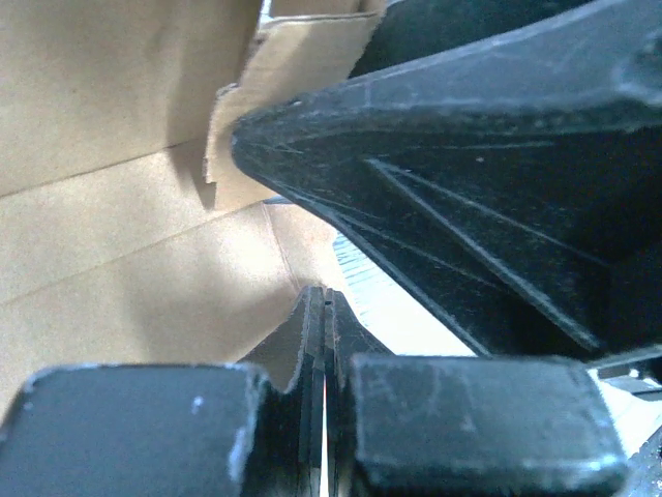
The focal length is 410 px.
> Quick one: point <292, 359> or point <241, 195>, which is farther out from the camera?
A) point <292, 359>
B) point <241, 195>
B) point <241, 195>
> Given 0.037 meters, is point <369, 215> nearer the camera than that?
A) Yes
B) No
B) No
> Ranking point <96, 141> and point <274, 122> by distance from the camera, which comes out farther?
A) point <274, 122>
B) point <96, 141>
B) point <96, 141>
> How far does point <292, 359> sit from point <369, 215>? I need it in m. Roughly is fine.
0.03 meters
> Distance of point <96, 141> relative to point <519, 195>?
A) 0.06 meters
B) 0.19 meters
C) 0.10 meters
C) 0.10 meters
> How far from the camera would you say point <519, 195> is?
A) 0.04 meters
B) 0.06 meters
B) 0.06 meters
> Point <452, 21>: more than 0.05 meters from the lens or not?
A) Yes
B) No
A) Yes
